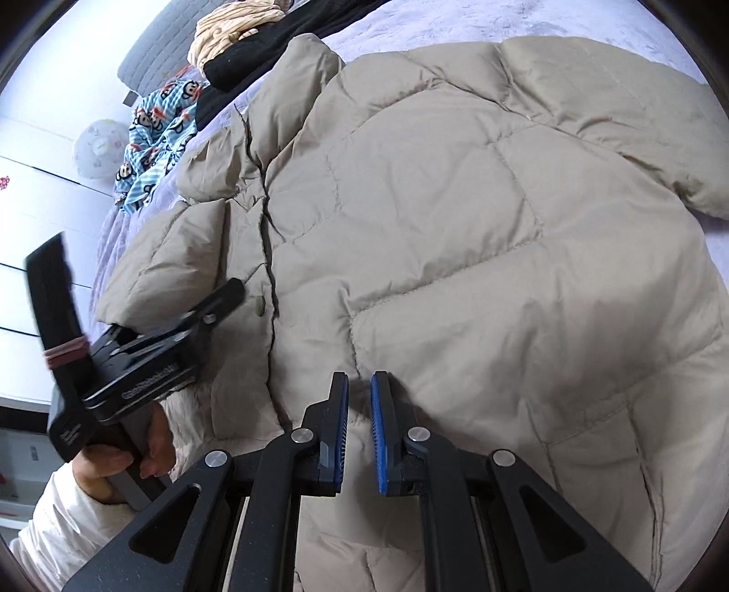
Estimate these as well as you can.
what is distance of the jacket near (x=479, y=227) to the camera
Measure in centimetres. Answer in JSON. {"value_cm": 11.0}
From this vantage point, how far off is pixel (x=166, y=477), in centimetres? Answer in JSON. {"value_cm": 15.6}
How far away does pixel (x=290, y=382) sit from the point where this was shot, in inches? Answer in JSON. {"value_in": 6.1}
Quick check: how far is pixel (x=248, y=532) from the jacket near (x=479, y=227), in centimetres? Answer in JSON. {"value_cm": 13.0}
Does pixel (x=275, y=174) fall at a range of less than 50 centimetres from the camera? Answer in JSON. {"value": true}
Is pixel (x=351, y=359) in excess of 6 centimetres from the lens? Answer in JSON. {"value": true}
